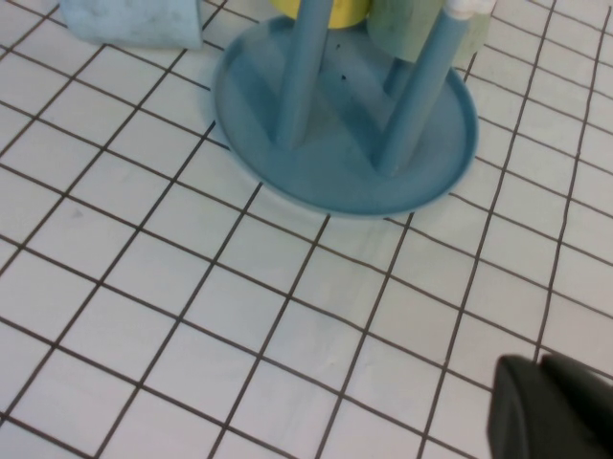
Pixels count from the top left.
Which of these is closer to the viewer: the stand at pixel <287, 173> or pixel <167, 400>?
Pixel <167, 400>
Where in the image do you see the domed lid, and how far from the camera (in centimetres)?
No domed lid visible
Find the distance between pixel <178, 264> and the camera. Measure in centimetres. A rough figure will do.
34cm
the depth at pixel <272, 359>, in centimetres? A rough figure will do.
32cm
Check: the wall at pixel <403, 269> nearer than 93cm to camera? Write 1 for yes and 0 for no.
No wall in this image
